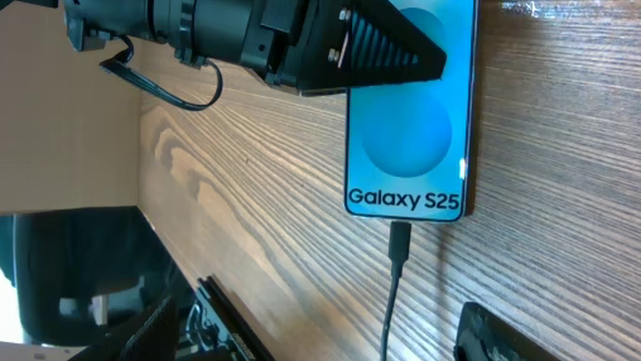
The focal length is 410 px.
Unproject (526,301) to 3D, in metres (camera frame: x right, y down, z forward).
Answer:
(0.107, 0.062, 0.212)

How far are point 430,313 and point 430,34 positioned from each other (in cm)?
17.0

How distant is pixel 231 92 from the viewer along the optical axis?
470 millimetres

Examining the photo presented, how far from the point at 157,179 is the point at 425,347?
1.976 ft

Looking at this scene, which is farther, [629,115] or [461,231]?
[461,231]

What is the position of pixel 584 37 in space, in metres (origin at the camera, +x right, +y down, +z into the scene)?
(0.119, -0.065, 0.182)

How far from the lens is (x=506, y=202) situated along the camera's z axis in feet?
0.712

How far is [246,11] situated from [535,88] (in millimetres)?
148

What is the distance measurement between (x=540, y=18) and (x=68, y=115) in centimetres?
79.7

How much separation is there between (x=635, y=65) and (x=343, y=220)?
0.209 metres

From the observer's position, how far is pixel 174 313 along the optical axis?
95 mm

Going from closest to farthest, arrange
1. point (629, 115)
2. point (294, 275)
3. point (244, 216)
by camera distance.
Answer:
point (629, 115) < point (294, 275) < point (244, 216)

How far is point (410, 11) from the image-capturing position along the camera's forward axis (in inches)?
8.85

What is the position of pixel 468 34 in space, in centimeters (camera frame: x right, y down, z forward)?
(8.0, -7.9, 21.8)

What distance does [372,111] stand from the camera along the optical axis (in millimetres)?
237

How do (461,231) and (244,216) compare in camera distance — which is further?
(244,216)

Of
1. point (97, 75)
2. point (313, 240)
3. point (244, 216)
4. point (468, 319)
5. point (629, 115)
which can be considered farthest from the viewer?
point (97, 75)

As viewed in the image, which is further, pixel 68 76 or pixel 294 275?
pixel 68 76

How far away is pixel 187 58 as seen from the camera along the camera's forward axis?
0.220 metres

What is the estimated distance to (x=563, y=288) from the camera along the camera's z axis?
0.647 feet

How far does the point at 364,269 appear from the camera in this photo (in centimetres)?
31.0

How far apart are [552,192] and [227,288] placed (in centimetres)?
41.3

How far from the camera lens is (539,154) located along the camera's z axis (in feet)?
0.662
